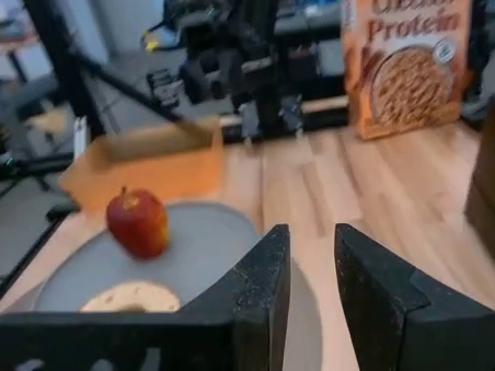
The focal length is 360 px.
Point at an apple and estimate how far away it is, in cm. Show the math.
Position in the image: (135, 213)
Edges: (115, 198), (165, 248)
Size in the image = √((165 − 115)² + (248 − 198)²) = 71 px
Real size ≈ 8.7 cm
Depth = focal length × real size ÷ size in the image = 360 × 8.7 ÷ 71 = 44.1 cm
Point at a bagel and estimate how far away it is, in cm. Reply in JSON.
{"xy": [139, 296], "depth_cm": 37.9}
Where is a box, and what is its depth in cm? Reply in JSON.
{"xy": [405, 27], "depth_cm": 58.1}
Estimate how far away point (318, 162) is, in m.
0.62
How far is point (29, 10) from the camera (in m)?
0.60
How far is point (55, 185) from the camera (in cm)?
74.8
